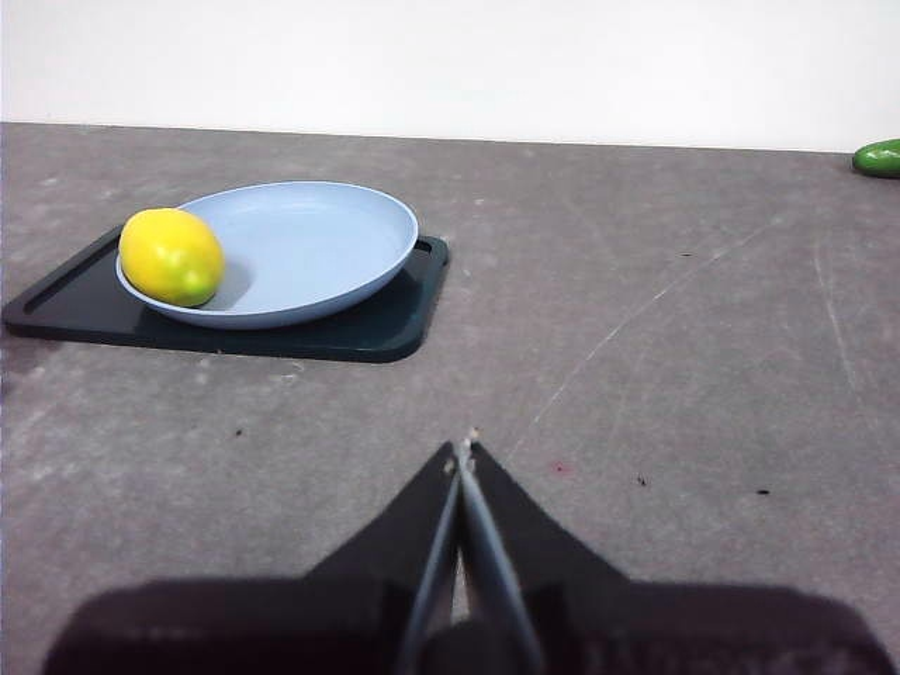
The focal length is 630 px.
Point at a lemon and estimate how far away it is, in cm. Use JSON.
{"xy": [170, 252], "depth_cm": 38.0}
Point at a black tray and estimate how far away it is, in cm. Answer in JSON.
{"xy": [79, 303], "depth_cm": 41.8}
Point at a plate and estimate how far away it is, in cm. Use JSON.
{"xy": [311, 246], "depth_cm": 47.5}
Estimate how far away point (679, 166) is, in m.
0.67
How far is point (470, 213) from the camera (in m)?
0.56
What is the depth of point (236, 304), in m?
0.41
